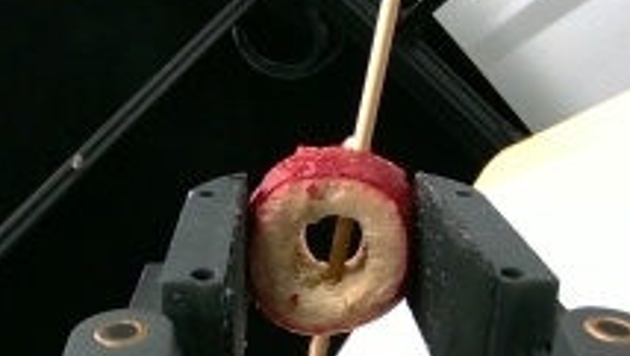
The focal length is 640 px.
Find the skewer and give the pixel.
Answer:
[387, 4]

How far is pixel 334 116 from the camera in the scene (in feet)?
5.456

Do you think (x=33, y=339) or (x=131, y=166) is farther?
(x=131, y=166)

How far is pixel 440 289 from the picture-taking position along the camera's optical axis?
0.095 m

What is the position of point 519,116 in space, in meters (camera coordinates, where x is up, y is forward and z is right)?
(0.178, 1.893, 0.590)

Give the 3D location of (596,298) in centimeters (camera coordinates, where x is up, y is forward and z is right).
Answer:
(-6.1, 33.0, 14.2)

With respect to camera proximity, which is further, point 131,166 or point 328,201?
point 131,166

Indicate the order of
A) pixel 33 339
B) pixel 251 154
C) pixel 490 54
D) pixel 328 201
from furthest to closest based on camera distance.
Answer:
1. pixel 490 54
2. pixel 251 154
3. pixel 33 339
4. pixel 328 201

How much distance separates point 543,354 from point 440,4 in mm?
1475

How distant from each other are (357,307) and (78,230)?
1.333m

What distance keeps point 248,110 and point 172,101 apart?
188 millimetres

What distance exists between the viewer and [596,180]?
1.386ft

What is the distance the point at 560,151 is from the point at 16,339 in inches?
44.67

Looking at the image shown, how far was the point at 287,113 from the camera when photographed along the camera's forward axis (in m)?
1.603

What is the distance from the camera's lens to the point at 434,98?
1609mm

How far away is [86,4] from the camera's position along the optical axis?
1.435 metres

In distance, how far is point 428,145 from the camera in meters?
1.691

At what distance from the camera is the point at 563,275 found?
37.0cm
